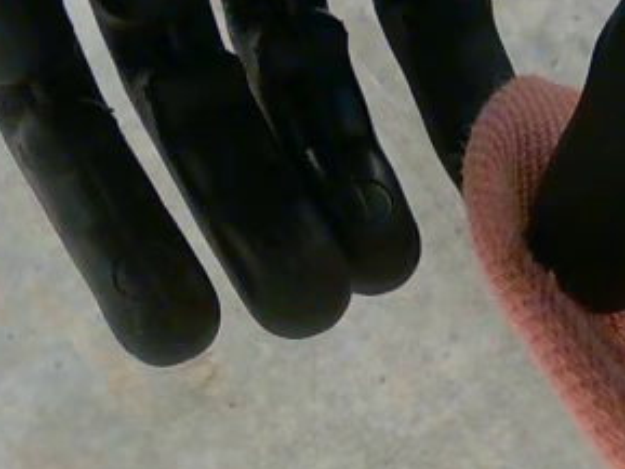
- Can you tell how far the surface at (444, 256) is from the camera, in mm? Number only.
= 708
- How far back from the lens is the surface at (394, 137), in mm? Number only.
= 727
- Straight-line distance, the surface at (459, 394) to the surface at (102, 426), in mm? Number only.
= 289
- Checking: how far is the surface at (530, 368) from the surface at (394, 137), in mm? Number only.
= 226
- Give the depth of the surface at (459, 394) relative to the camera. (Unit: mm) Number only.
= 687
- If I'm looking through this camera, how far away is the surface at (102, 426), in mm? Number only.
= 679
